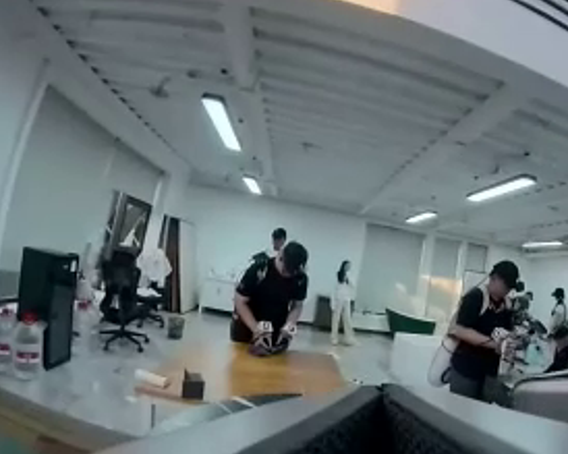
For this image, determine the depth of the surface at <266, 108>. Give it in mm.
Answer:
3558 mm
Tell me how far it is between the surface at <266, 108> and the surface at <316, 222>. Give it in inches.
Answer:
127.6 in
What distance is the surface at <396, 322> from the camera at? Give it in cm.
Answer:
558.7 cm
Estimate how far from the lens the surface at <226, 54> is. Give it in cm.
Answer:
266.8 cm
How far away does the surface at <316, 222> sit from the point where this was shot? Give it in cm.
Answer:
641.3 cm
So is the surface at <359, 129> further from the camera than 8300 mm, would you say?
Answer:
no
